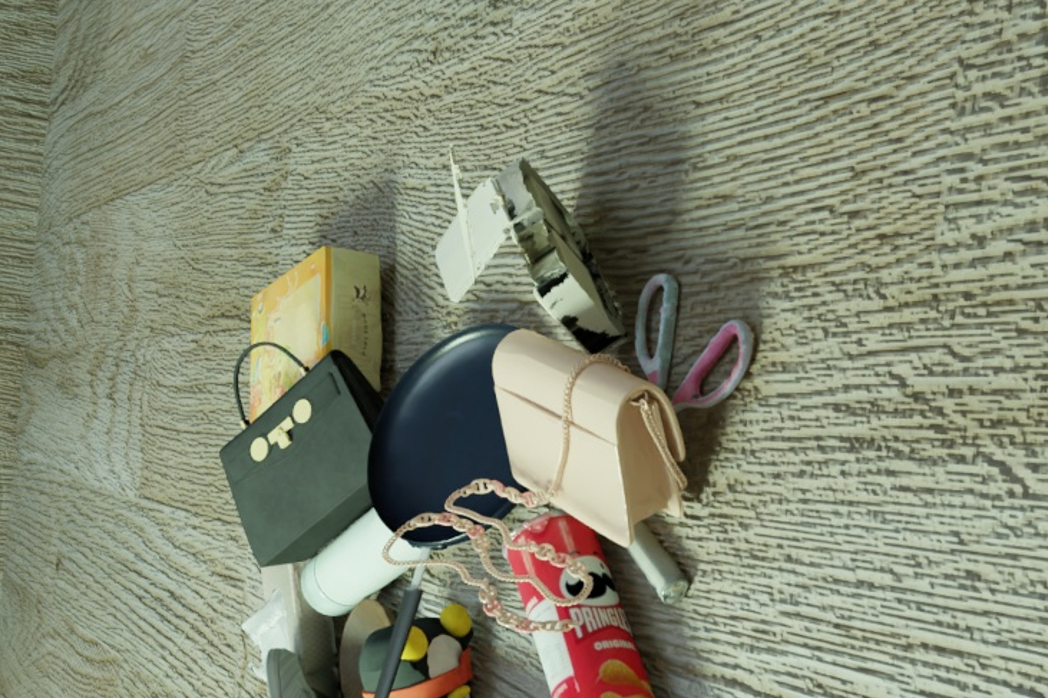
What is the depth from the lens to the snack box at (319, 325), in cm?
137.1
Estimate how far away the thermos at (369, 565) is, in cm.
123.0
